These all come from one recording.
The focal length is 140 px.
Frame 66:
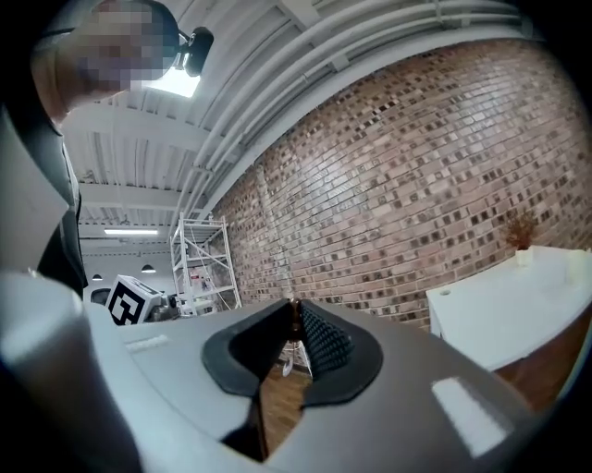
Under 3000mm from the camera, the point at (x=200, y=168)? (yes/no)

Yes.

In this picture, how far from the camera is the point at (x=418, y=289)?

It's about 615mm away.

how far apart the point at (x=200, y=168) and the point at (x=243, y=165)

Roughly 589mm.

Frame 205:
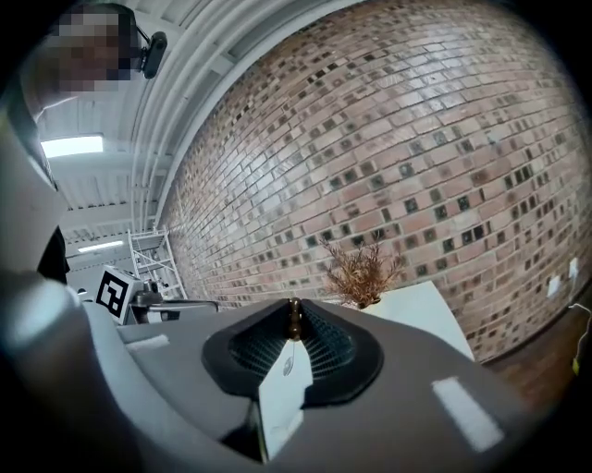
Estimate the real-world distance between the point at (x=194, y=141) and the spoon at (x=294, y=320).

Looks like 1668mm.

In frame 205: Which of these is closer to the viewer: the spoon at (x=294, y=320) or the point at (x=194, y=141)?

The spoon at (x=294, y=320), I think.

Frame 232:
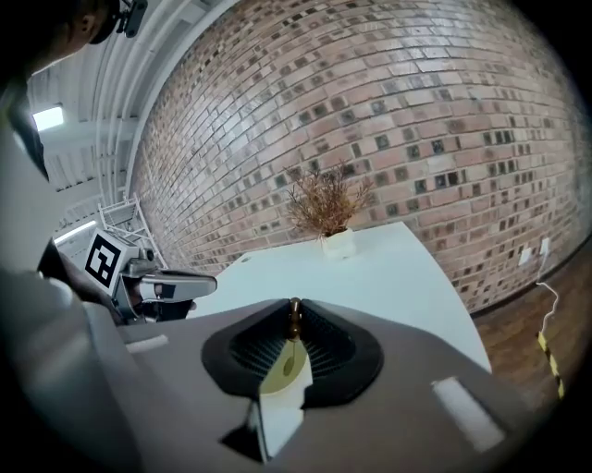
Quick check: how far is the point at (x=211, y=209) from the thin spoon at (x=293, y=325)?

The distance is about 894mm.

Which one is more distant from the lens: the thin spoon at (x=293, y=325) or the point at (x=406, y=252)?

The point at (x=406, y=252) is the more distant one.

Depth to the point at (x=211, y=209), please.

Close to 788mm.

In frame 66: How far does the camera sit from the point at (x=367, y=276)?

803mm from the camera.

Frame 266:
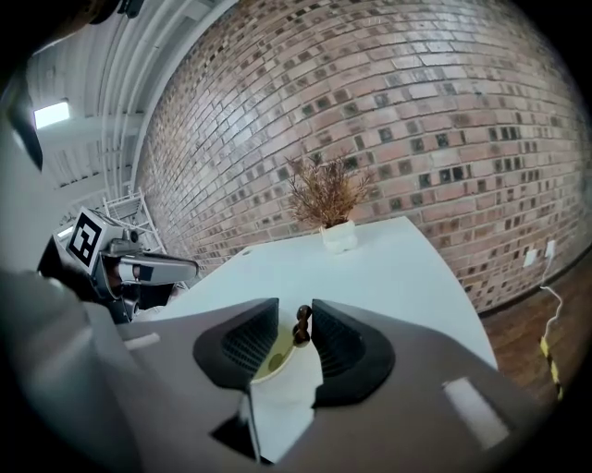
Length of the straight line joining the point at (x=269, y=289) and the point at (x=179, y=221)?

~1347mm

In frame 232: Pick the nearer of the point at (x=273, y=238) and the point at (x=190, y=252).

Closer: the point at (x=273, y=238)

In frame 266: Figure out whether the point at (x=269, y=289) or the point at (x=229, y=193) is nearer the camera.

The point at (x=269, y=289) is nearer.

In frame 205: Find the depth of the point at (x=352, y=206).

Somewhere near 497mm.

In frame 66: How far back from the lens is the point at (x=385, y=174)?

It's about 732mm away.

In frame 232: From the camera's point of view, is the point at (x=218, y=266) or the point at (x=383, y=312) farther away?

It's the point at (x=218, y=266).

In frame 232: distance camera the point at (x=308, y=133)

It's roughly 446mm from the lens.

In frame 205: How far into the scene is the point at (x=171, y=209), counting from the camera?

I'd say 1593mm.

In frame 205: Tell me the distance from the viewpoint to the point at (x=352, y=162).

About 470mm.

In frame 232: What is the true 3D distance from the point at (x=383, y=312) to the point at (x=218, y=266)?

Best guess: 1124mm.

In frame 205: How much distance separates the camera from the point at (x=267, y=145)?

That's 639mm.

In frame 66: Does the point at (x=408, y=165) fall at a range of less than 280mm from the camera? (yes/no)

No.

